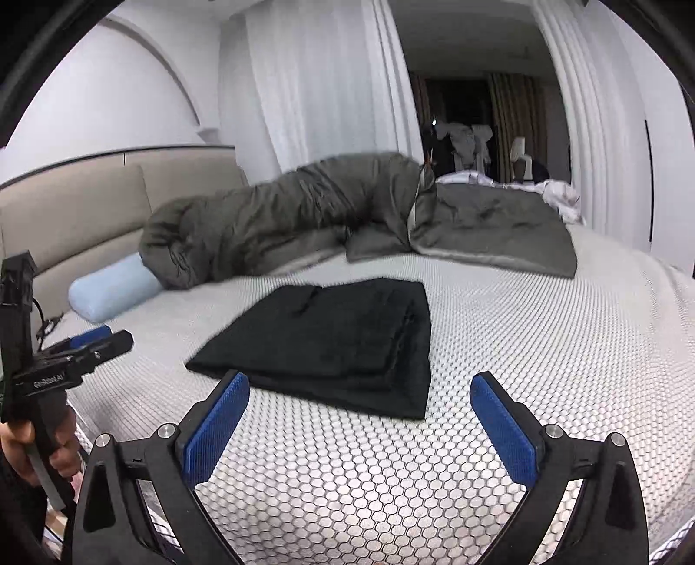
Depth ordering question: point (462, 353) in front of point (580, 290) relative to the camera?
Yes
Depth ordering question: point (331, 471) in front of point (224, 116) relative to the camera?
Yes
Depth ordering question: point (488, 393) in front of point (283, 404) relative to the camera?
Yes
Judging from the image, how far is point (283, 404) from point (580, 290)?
57.0 cm
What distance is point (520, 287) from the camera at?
46.6 cm
